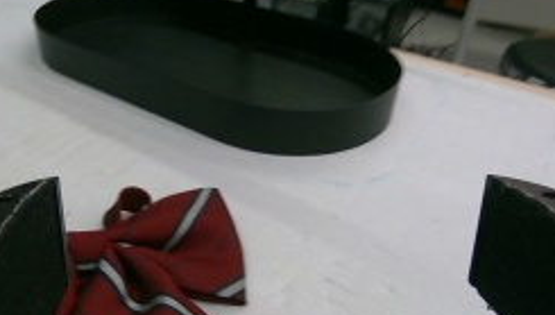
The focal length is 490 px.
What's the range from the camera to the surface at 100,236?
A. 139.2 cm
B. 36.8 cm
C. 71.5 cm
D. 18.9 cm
D. 18.9 cm
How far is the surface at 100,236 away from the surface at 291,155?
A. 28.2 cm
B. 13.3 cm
B. 13.3 cm
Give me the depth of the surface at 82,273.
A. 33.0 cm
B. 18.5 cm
B. 18.5 cm
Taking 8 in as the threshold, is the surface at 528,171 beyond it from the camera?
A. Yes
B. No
A. Yes
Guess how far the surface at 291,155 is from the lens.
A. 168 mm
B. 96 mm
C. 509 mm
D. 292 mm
D. 292 mm
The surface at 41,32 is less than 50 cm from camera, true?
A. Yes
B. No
A. Yes
